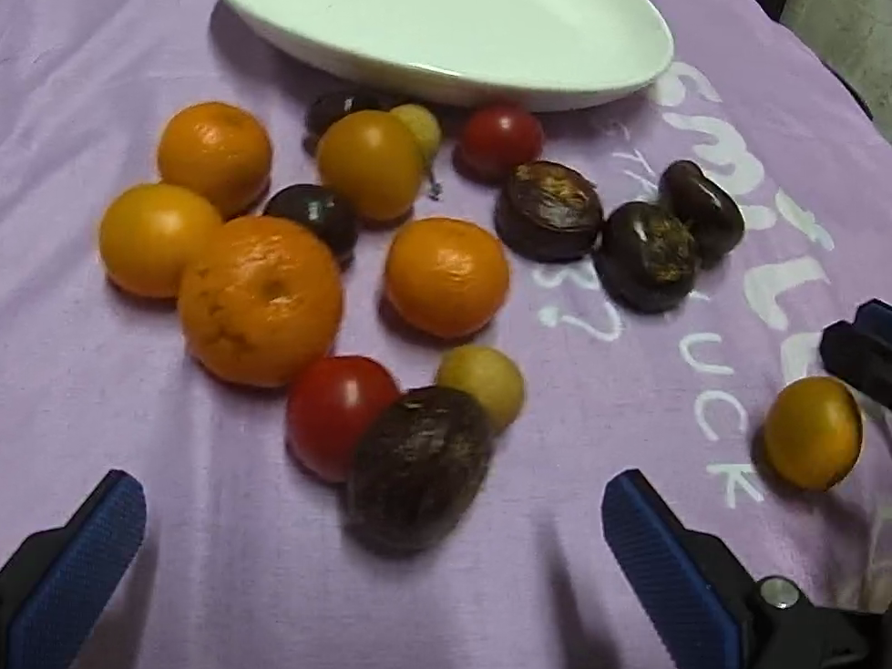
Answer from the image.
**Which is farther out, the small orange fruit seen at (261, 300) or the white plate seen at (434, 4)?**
white plate

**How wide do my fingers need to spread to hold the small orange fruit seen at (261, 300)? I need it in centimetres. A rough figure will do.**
4

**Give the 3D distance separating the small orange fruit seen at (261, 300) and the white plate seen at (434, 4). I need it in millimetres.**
241

